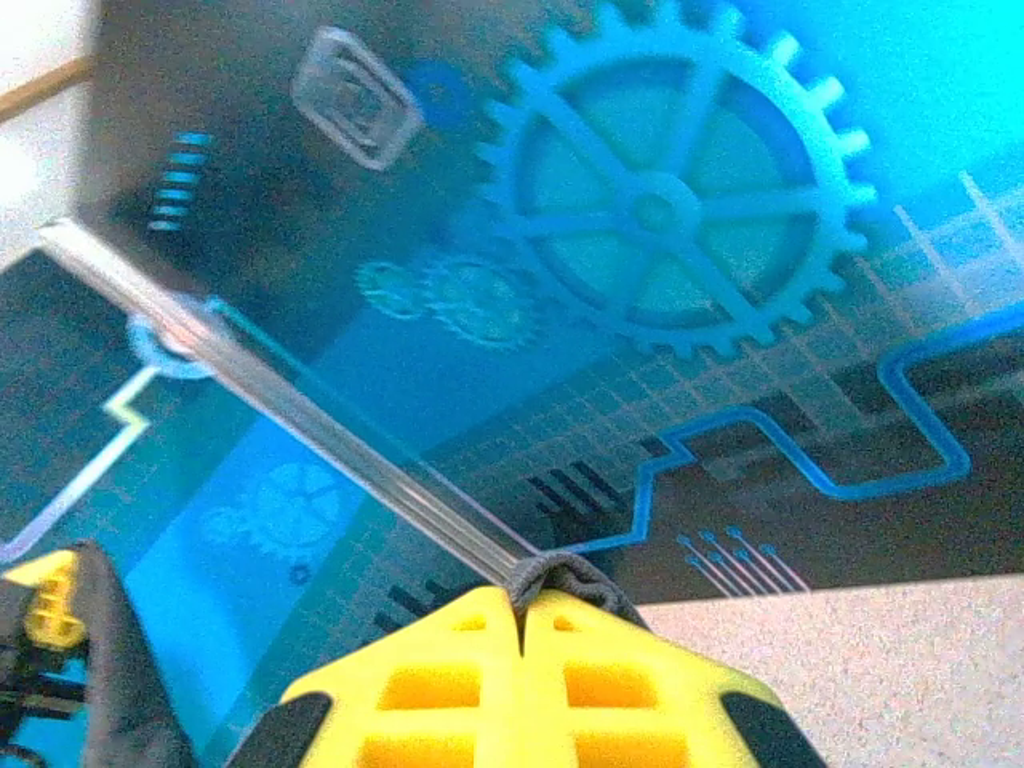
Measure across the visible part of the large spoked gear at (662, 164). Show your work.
True size ≈ 24.9 cm
Edges: (519, 90), (836, 254)
Size in pixels = √((836 - 519)² + (254 - 90)²) = 357 px
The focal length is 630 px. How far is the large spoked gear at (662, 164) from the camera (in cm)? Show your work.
Depth = focal length · true size / size in pixels = 630 · 24.9 / 357 = 43.9 cm
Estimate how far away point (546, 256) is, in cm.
53.7
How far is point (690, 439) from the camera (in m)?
0.634
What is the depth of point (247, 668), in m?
0.775
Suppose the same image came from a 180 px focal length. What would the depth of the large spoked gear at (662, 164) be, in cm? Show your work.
Depth = focal length · true size / size in pixels = 180 · 24.9 / 357 = 12.6 cm
